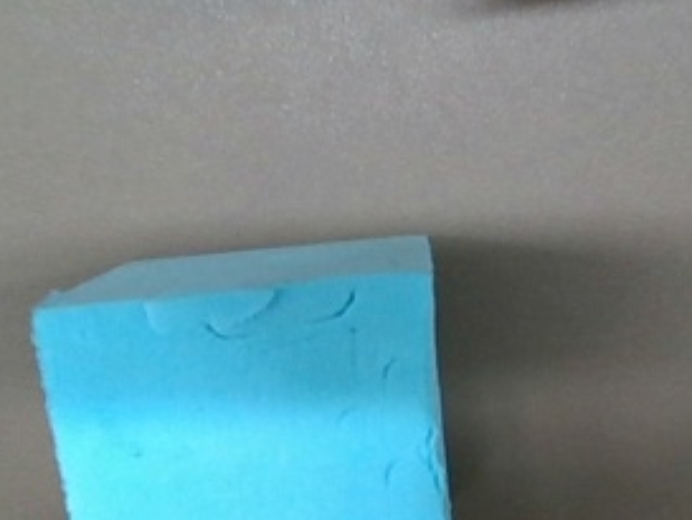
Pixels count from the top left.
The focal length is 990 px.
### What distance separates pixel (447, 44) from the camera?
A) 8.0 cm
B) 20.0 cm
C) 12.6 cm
B

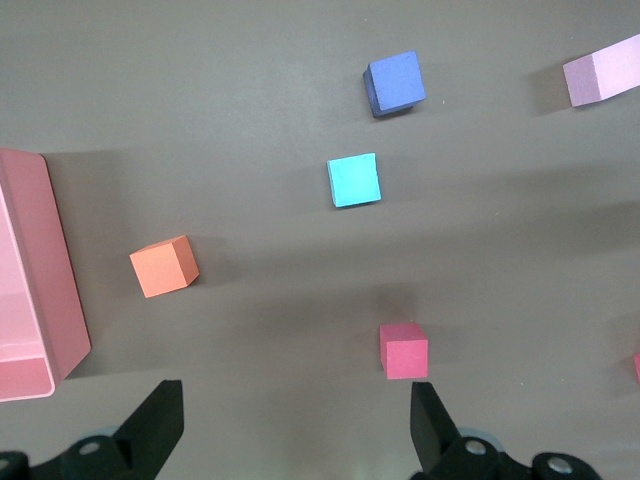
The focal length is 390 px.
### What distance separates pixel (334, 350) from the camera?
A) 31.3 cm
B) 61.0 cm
B

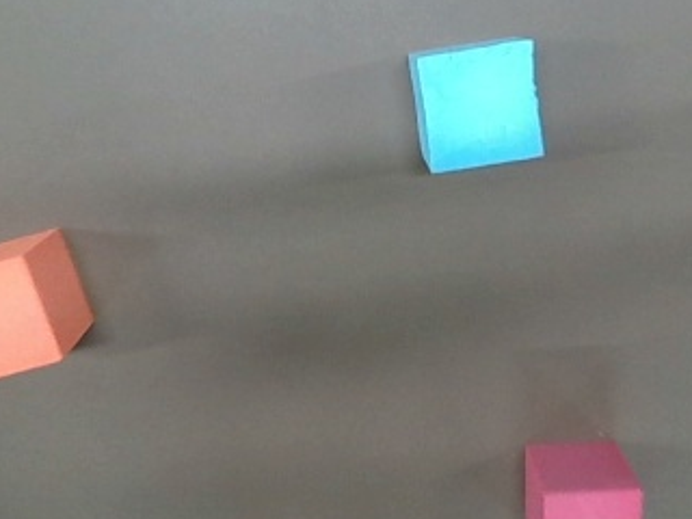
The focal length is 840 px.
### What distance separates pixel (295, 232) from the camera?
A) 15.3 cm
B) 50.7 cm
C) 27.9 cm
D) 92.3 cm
B

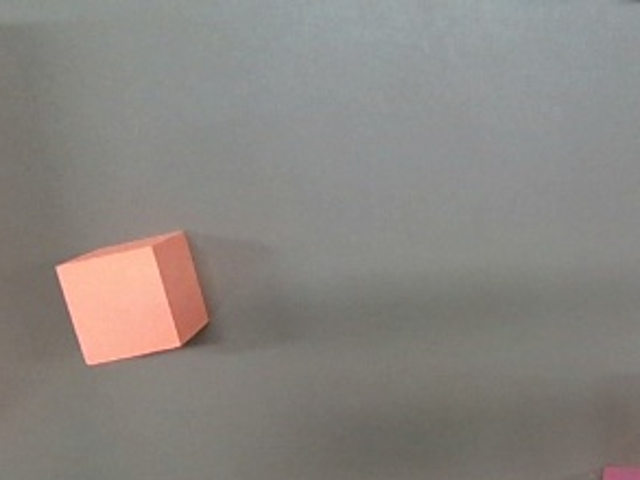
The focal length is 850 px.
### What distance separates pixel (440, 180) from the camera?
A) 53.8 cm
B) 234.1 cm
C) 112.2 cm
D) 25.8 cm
A

